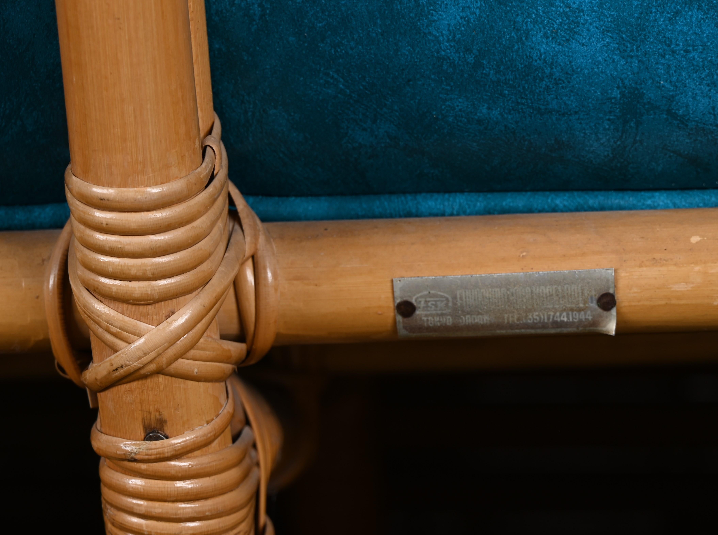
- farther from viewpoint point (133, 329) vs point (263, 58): point (263, 58)
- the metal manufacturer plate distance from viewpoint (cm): 28
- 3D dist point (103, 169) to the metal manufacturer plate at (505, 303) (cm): 10
